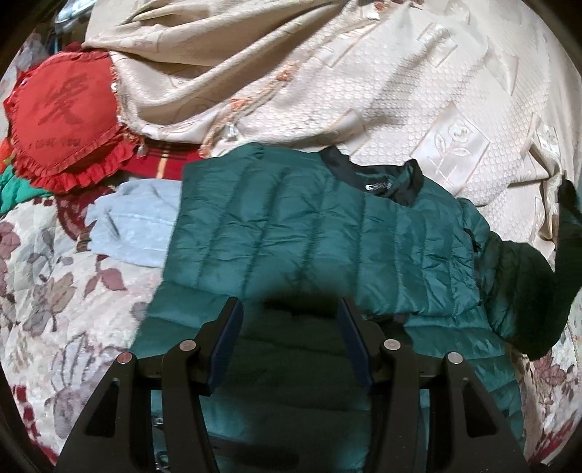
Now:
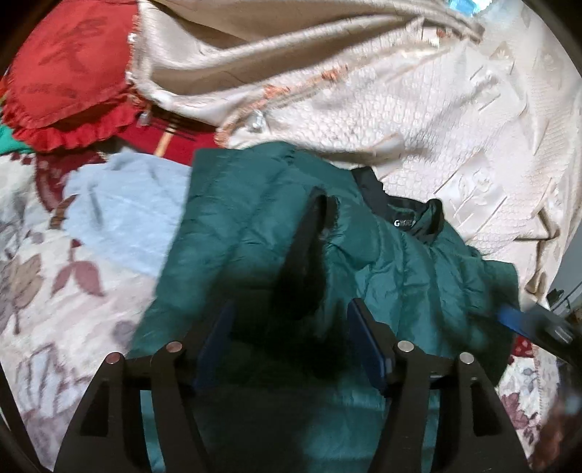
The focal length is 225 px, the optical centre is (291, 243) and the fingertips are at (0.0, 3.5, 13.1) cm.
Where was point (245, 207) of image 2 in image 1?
[222, 198]
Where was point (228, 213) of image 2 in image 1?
[210, 205]
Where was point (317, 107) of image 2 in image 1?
[278, 106]
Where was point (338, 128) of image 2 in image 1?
[298, 119]
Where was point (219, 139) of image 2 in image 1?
[202, 154]
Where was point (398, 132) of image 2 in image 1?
[352, 107]
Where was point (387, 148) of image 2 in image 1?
[347, 125]
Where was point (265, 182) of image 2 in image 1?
[237, 176]
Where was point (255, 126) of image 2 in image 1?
[230, 135]
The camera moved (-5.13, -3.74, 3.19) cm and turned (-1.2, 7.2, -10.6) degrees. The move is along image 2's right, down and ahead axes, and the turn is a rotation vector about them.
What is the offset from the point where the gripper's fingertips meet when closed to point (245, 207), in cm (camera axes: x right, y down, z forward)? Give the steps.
In image 1: (222, 198)
Lens distortion: small
Without the rotation = (222, 198) rotated by (1.2, -7.2, 10.6) degrees = (200, 176)
Shift in x = 200 - 245 = -45 px
Pixels from centre = 200 - 291 = -91 px
Depth = (focal length × move right - pixels from centre × move ahead) / shift = (225 × (-5.13) - (-91) × 3.19) / (-45) = (-1154.25 - (-290.29)) / (-45) = -863.96 / (-45) = 19.2 cm
Right of the camera ≈ -4.0 cm
Down from the camera ≈ -3.2 cm
Offset = (right, down, depth) - fingertips = (-4.0, -3.2, 19.2) - (0.0, 3.5, 13.1) = (-4.0, -6.7, 6.1) cm
Between the fingers? no
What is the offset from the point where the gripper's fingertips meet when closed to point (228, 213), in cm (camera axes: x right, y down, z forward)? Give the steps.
In image 1: (210, 205)
Lens distortion: too large to triangulate
Estimated depth ≈ 18.0 cm
Right of the camera ≈ -5.2 cm
Down from the camera ≈ -2.5 cm
Offset = (right, down, depth) - fingertips = (-5.2, -2.5, 18.0) - (0.0, 3.5, 13.1) = (-5.2, -6.0, 4.9) cm
Between the fingers? no
